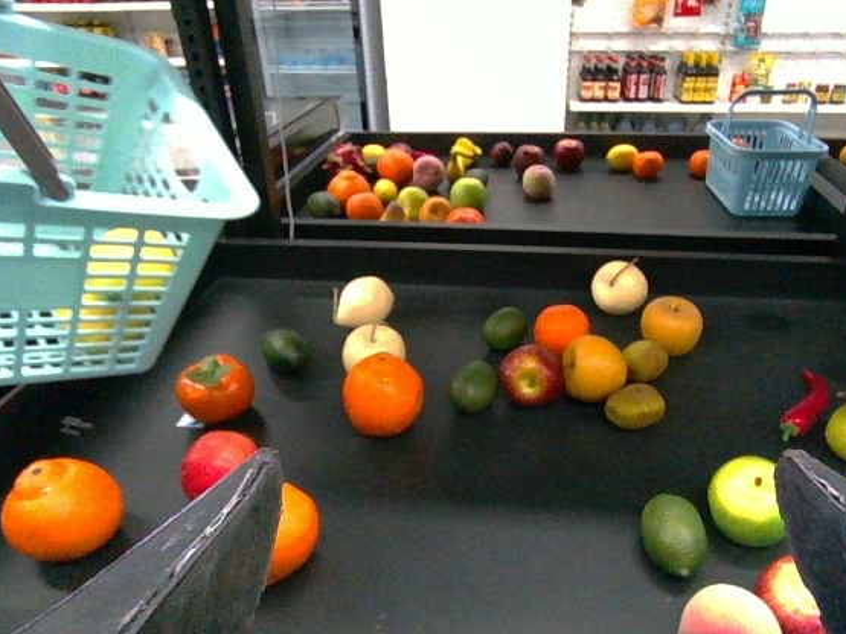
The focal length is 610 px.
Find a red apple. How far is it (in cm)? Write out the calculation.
Location: (531, 374)
Opposite edges: (500, 381), (562, 369)
Size in the image = sqrt((562 - 500)^2 + (381 - 369)^2) = 63 px
Physical size: about 8.0 cm
Distance from the camera = focal length * physical size / size in the image = 610 * 8.0 / 63 = 77.5 cm
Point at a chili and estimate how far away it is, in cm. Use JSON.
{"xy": [807, 406], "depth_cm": 75.4}
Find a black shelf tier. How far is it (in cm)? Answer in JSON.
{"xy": [461, 541], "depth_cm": 60.7}
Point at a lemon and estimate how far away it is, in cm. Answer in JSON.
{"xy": [595, 368], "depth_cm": 77.2}
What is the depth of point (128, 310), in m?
0.51
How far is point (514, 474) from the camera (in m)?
0.69
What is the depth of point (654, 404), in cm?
74.5
